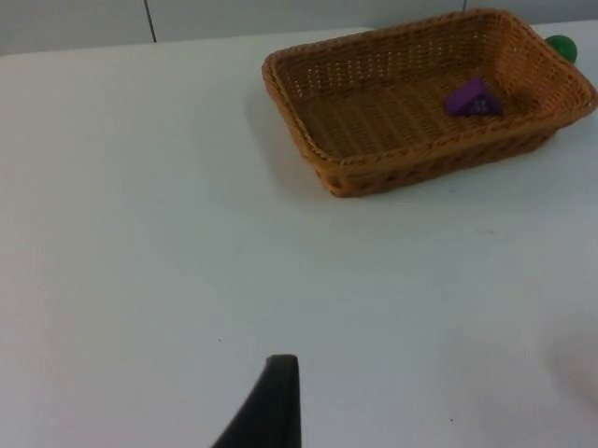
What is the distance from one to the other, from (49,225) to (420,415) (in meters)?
0.37

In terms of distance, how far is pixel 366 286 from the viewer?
49.1 centimetres

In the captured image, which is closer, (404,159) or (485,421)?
(485,421)

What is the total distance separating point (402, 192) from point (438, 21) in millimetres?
224

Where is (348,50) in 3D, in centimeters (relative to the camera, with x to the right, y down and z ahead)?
(5.1, -20.2, 63.4)

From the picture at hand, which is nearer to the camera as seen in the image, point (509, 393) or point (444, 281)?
point (509, 393)

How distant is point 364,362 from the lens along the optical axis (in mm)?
442

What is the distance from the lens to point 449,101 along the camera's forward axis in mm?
633

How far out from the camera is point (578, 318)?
467mm

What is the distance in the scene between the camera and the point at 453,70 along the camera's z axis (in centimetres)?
68.5

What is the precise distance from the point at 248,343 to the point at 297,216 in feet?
0.47

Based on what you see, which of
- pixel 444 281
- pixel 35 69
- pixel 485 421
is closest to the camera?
pixel 485 421

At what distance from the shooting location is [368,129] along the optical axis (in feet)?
2.03

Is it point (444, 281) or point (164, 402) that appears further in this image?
point (444, 281)

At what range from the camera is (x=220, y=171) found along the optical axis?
1.941 ft

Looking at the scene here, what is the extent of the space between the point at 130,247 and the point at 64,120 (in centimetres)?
22.0

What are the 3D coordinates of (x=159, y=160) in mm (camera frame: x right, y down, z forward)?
(-151, -78, 604)

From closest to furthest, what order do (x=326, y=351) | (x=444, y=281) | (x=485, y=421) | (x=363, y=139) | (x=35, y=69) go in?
(x=485, y=421) → (x=326, y=351) → (x=444, y=281) → (x=363, y=139) → (x=35, y=69)

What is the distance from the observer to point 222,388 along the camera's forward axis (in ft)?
1.41

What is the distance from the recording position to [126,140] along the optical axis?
62.7 cm

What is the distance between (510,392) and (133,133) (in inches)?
18.12

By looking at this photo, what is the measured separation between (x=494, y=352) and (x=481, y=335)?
1.6 cm

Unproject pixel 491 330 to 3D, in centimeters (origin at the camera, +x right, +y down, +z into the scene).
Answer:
(15.1, 7.7, 46.1)
